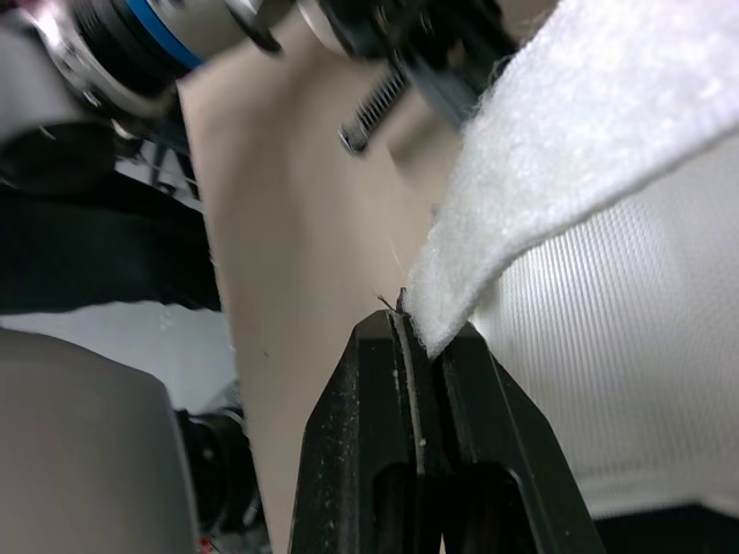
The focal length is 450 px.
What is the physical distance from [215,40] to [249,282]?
139 mm

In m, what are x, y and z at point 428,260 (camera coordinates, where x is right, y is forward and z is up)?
(0.010, 0.079, 0.003)

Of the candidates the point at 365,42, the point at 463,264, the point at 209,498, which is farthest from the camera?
the point at 209,498

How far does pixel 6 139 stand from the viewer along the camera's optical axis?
0.23 metres

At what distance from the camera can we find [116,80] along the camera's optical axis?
236 millimetres

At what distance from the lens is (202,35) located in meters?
0.23

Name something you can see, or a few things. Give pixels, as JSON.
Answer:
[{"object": "white strap", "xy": [577, 151]}]

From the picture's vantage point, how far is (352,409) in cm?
6.2

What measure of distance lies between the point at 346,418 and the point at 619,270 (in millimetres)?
107

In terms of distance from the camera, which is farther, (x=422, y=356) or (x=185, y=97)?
(x=185, y=97)

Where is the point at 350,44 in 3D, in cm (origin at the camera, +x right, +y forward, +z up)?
(-0.7, 14.2, 7.4)

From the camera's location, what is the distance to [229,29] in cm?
23.1

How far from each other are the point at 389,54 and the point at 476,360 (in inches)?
4.61

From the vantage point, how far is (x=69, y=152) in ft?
0.81

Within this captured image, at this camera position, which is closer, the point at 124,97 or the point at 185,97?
the point at 124,97

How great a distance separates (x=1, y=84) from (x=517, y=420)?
0.939ft

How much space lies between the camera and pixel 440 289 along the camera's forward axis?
0.07 m

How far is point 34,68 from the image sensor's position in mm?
226
